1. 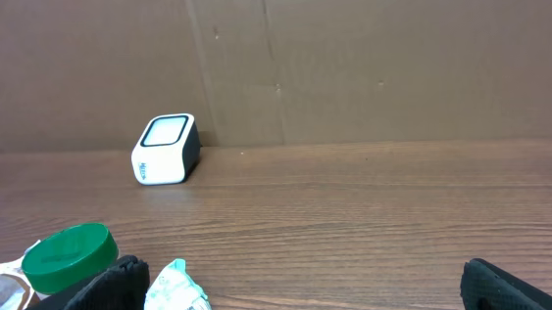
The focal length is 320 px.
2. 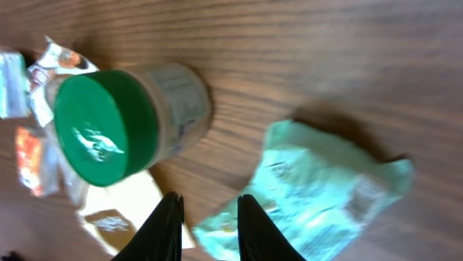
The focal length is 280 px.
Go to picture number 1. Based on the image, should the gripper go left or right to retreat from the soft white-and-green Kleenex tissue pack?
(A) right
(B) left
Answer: (A) right
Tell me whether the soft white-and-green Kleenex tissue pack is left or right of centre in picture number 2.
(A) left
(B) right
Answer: (B) right
